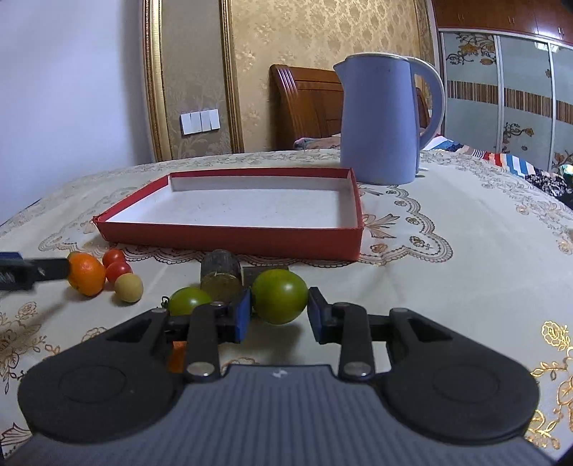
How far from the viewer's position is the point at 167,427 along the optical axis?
0.120 feet

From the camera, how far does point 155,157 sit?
960 mm

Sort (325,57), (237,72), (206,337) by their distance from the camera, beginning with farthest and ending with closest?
(325,57), (237,72), (206,337)

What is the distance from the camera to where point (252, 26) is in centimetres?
104.5

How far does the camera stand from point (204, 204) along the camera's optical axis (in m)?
0.383

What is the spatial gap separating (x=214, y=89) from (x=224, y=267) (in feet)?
3.490

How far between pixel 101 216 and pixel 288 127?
1100 millimetres

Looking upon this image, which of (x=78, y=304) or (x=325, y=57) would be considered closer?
(x=78, y=304)

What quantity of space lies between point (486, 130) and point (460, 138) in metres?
0.411

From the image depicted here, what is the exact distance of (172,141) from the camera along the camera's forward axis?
988mm

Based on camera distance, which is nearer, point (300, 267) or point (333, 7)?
point (300, 267)

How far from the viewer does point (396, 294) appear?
0.186m

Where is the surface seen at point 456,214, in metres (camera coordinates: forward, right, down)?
(0.303, 0.239, -0.017)

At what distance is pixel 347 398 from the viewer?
47mm

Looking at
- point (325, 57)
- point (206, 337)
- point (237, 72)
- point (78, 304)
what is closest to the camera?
point (206, 337)

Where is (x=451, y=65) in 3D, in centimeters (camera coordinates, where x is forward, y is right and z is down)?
(243.2, 221.7, -207.7)

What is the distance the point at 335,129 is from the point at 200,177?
3.846 feet

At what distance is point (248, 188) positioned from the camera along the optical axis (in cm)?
42.1

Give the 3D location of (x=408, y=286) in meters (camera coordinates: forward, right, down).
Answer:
(0.193, 0.104, 0.048)

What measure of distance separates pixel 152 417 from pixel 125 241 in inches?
11.71

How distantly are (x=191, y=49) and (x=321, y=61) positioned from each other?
0.817 m

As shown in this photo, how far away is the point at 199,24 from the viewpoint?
34.05 inches

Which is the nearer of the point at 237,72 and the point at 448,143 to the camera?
the point at 237,72
